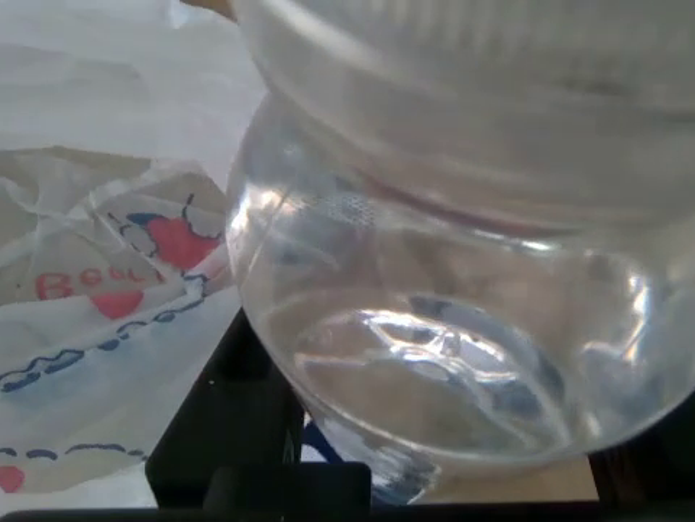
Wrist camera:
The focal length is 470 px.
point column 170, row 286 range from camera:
26.7cm
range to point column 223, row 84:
25.6cm
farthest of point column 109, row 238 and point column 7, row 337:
Point column 109, row 238
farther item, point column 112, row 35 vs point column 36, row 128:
Point column 36, row 128
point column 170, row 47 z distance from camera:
23.2cm
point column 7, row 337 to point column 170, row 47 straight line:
14.7cm
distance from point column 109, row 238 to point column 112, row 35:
10.9cm
